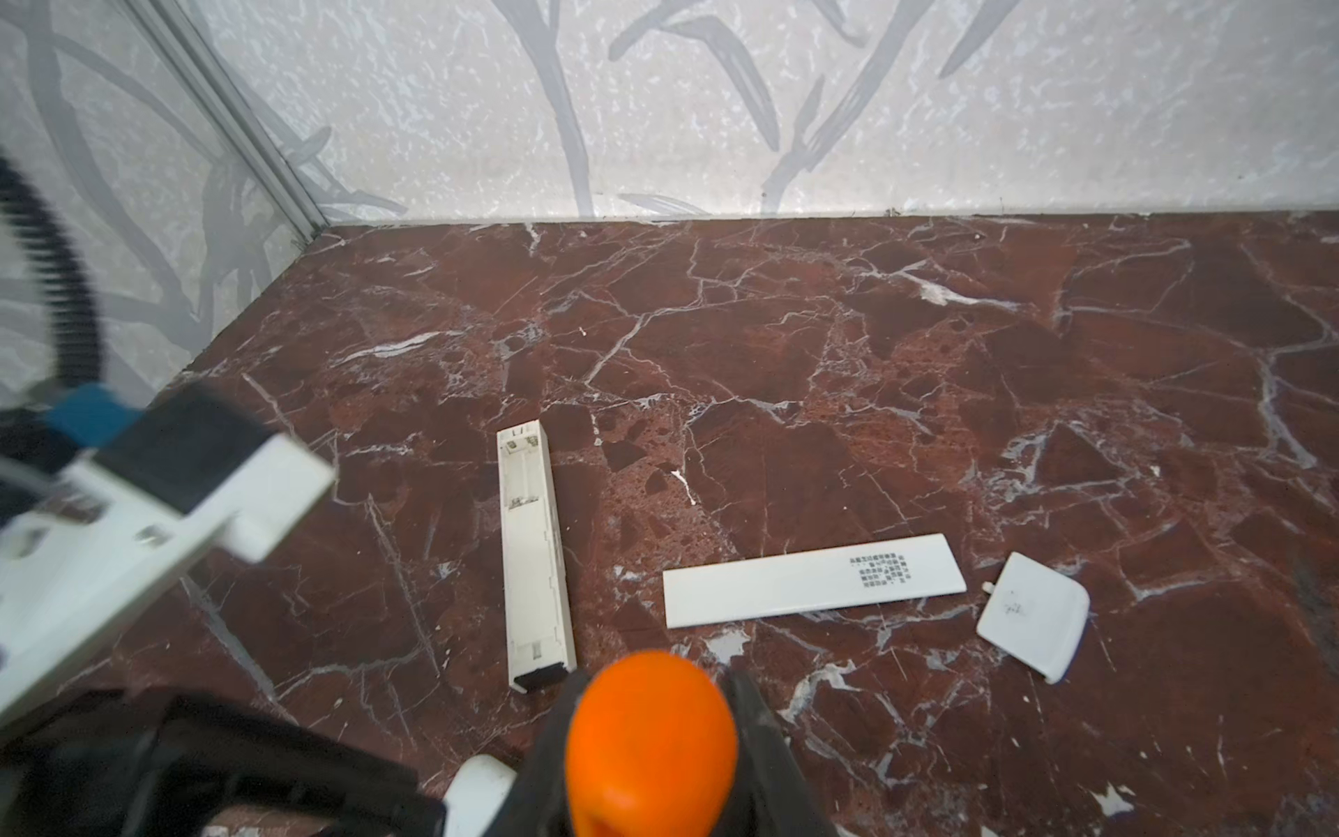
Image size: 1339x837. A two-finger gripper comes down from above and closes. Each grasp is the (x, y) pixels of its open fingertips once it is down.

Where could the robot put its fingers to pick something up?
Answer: [[495, 556], [579, 529]]

